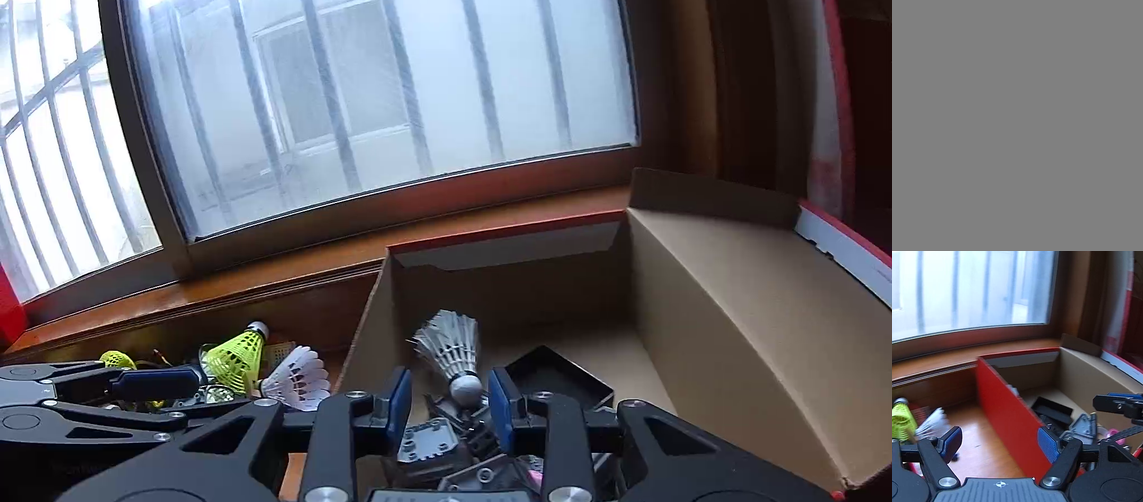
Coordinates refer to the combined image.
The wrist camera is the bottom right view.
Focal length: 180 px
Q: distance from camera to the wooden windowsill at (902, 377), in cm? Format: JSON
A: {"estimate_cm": 30}
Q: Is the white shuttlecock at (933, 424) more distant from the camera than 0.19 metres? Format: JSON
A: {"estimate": true}
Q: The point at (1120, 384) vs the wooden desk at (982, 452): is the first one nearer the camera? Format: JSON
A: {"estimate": false}
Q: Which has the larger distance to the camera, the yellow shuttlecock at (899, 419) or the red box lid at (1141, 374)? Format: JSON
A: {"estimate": "red box lid"}
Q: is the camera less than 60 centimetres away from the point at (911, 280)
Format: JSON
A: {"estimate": true}
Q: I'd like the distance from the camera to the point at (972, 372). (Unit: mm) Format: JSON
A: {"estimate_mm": 380}
